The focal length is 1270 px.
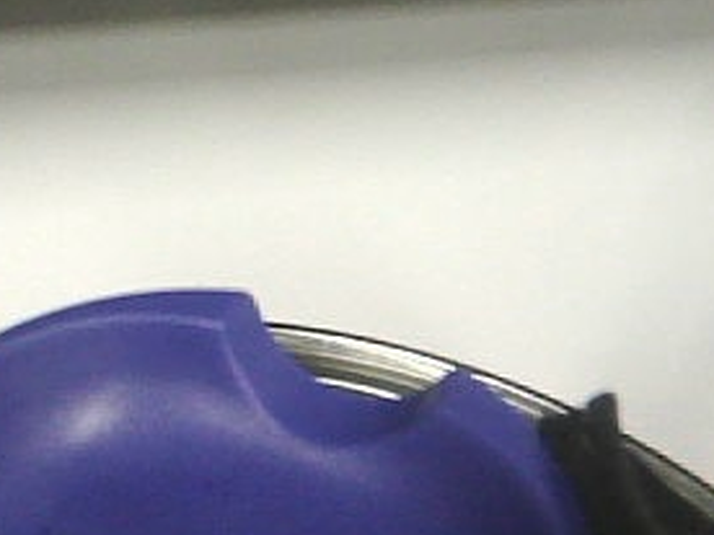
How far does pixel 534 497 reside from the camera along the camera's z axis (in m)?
0.108

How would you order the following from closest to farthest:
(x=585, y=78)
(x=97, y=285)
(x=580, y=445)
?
1. (x=580, y=445)
2. (x=97, y=285)
3. (x=585, y=78)

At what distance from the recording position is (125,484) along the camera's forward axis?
0.114 m

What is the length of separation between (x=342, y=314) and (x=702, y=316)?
13.9cm

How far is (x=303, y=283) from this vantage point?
427 millimetres

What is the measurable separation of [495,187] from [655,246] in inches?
2.70

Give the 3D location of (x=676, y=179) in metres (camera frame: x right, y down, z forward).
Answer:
(0.111, -0.032, 0.464)

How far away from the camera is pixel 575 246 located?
459 mm

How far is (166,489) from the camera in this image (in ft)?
0.375

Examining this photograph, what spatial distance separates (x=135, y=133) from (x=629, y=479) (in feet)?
1.004

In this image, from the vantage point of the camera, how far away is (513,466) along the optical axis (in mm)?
110

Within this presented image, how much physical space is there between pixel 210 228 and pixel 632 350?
168 mm

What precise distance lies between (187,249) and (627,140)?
0.158 metres

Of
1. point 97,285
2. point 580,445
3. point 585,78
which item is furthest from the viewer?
point 585,78

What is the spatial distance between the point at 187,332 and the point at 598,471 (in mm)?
40

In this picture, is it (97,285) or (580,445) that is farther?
(97,285)

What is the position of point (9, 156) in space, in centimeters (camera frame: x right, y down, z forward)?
(-10.5, -3.3, 37.7)

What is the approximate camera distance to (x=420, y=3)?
408 millimetres

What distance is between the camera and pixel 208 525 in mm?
112

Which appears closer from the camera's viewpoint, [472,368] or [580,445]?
[580,445]

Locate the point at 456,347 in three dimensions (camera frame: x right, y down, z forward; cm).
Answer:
(3.4, 2.7, 45.6)

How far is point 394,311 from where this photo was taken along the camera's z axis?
443 millimetres

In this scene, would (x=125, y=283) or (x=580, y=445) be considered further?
(x=125, y=283)
